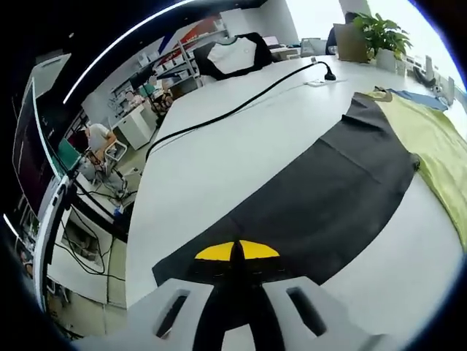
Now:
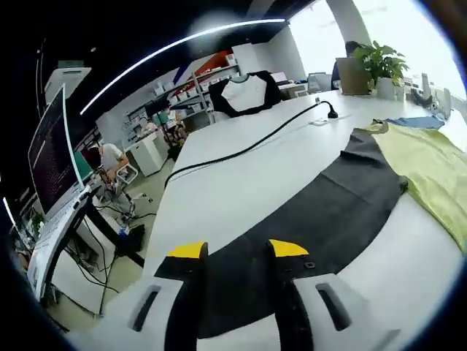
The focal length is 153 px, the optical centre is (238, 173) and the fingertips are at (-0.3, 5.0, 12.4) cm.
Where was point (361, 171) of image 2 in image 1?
[367, 140]
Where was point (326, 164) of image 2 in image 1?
[325, 128]
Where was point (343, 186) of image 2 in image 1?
[347, 157]
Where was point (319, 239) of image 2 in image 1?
[320, 223]
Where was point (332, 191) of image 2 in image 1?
[334, 161]
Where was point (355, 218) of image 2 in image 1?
[364, 198]
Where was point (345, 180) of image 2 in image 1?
[349, 150]
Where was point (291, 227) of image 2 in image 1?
[286, 204]
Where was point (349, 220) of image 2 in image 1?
[356, 200]
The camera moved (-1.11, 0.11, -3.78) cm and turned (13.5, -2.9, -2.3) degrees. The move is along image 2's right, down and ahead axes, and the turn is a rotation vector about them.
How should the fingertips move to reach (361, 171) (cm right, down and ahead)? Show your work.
Match in image 1: (367, 140)
Lens distortion: too large to triangulate
Depth ≈ 18.1 cm
Right of the camera ≈ 19.0 cm
Down from the camera ≈ -0.3 cm
From the fingertips = (right, down, depth) - fingertips = (19.0, -0.3, 18.1) - (-0.3, 5.0, 12.4) = (19.3, -5.3, 5.7) cm
Between the fingers? no
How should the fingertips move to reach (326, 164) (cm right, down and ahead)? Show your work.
Match in image 1: (325, 128)
Lens distortion: too large to triangulate
Depth ≈ 23.1 cm
Right of the camera ≈ 15.0 cm
Down from the camera ≈ -1.6 cm
From the fingertips = (right, down, depth) - fingertips = (15.0, -1.6, 23.1) - (-0.3, 5.0, 12.4) = (15.3, -6.6, 10.7) cm
Between the fingers? no
